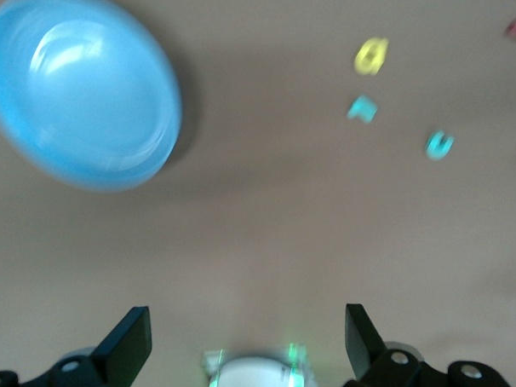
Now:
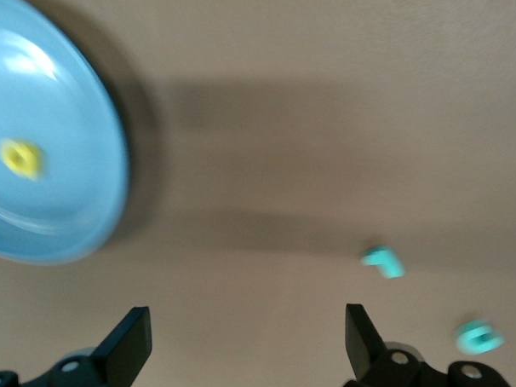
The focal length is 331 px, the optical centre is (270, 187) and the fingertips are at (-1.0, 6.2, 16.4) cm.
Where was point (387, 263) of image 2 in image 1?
[363, 107]
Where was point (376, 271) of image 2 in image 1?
[359, 121]
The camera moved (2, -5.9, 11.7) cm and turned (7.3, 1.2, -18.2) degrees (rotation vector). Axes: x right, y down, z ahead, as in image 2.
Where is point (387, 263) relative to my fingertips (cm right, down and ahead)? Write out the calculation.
Match in image 1: (363, 107)
Lens distortion: small
Without the rotation = (363, 107) rotated by (-7.3, -1.2, 18.2) degrees = (367, 181)
Parallax in y = 181 - 263 = -82 px
Pixels from centre = 181 - 187 = -6 px
Depth = (focal length × move down - pixels from centre × move ahead) / parallax = (331 × (-5.9) - (-6) × 11.7) / (-82) = (-1952.9 - (-70.2)) / (-82) = -1882.7 / (-82) = 23.0 cm
Right of the camera = (x - centre x) × depth / focal length = (387 - 270) × 23.0 / 331 = 8.1 cm
Down from the camera = (y - centre y) × depth / focal length = (263 - 187) × 23.0 / 331 = 5.3 cm
From the fingertips = (right, down, depth) - fingertips = (8.1, 5.3, 23.0) - (-1.0, 6.2, 16.4) = (9.1, -0.9, 6.6) cm
Between the fingers? no
